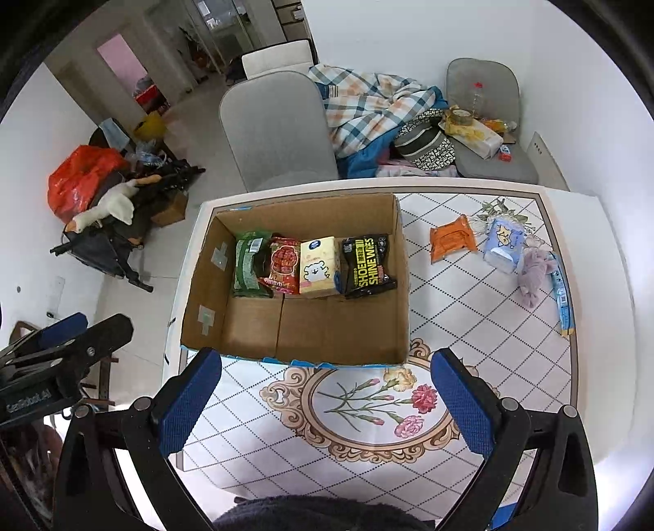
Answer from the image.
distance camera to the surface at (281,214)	0.43 metres
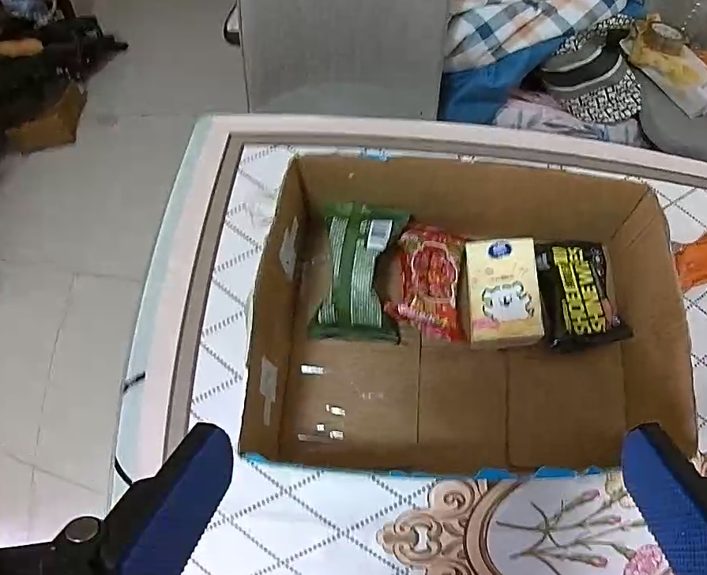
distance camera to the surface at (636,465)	0.09 metres
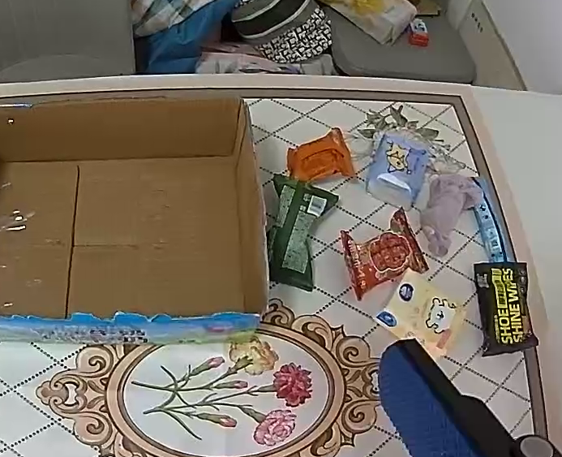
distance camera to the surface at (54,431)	0.47 metres
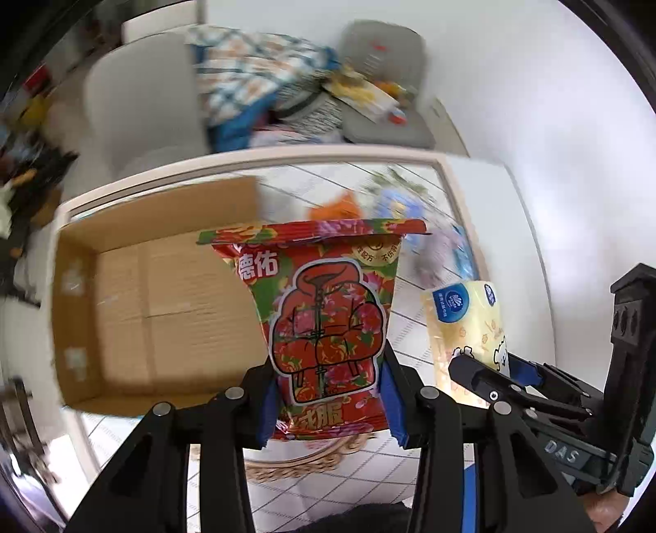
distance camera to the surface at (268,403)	0.08 metres
